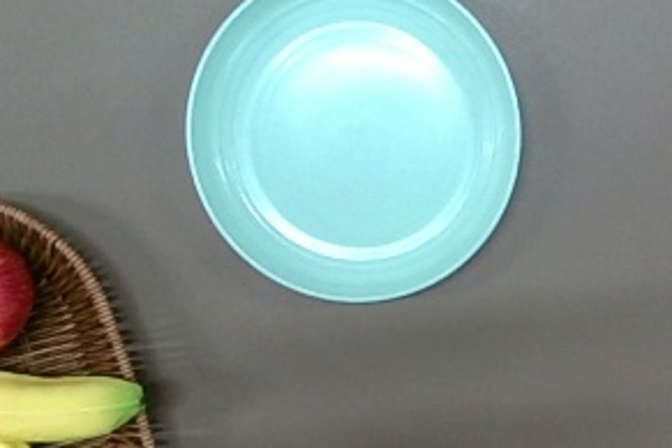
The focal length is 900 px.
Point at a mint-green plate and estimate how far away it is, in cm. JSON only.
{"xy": [352, 130], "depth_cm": 54.5}
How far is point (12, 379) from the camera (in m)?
0.514
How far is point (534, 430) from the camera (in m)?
0.581
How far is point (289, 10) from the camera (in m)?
0.526
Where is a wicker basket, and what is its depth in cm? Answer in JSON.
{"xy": [95, 340], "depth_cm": 54.2}
